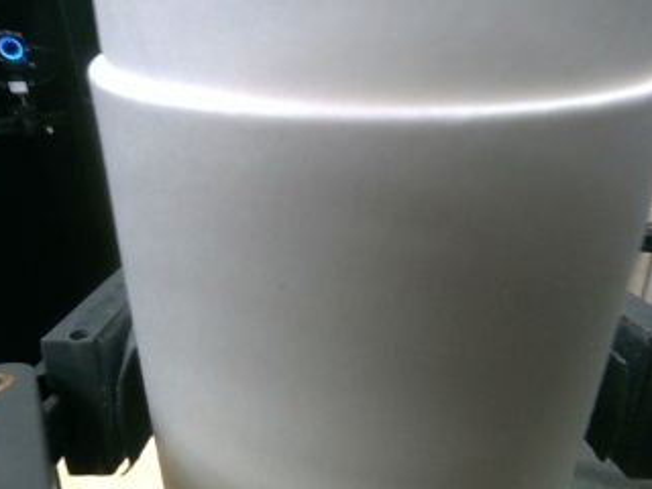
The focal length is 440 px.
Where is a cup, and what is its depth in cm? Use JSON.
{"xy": [386, 253], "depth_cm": 4.3}
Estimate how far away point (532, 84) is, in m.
0.04
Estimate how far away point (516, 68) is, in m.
0.04
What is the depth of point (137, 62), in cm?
4.4
